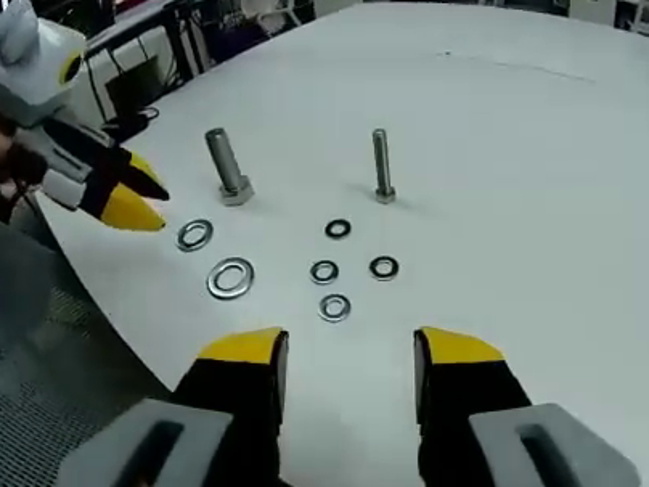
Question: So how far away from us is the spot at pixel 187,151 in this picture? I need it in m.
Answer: 0.396 meters

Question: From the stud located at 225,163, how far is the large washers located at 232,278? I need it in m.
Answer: 0.102 meters

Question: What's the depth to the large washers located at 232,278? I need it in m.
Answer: 0.241 meters

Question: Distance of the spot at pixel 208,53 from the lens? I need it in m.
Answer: 2.140 meters

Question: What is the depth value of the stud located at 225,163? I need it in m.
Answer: 0.277 meters

